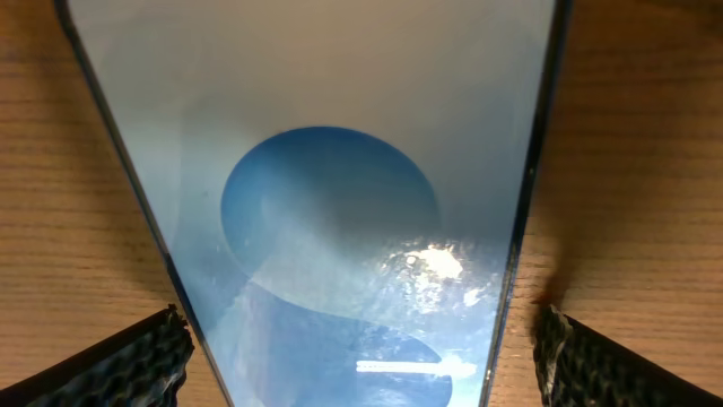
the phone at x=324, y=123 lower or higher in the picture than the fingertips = higher
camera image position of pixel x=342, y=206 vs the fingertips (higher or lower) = higher
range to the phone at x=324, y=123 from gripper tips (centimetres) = 5.5
